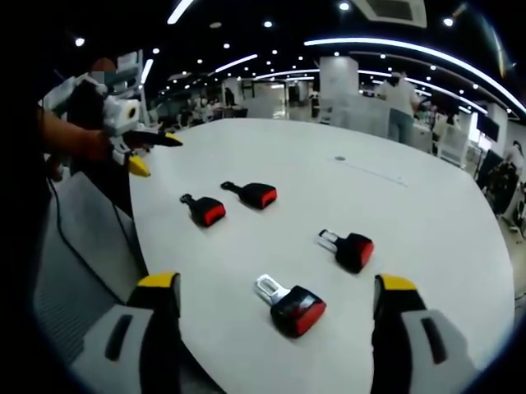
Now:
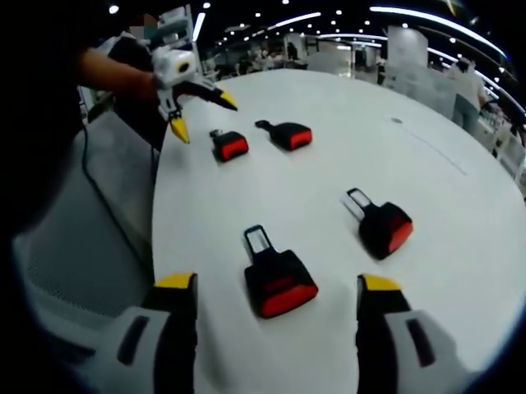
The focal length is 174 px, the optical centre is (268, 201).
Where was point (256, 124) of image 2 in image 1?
[222, 186]
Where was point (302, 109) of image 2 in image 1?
[257, 165]
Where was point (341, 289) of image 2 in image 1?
[338, 300]
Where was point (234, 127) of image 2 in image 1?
[204, 191]
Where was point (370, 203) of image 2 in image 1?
[337, 237]
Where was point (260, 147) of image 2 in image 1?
[233, 208]
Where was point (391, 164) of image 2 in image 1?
[344, 201]
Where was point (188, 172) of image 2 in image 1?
[174, 239]
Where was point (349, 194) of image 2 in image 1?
[321, 235]
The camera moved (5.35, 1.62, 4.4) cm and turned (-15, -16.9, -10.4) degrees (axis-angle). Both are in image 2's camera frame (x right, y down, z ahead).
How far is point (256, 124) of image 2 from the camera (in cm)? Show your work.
Match in image 1: (222, 186)
Lens distortion: too large to triangulate
Depth: about 36.2 cm
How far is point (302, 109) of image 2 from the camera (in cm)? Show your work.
Match in image 1: (257, 165)
Lens distortion: too large to triangulate
Depth: about 41.8 cm
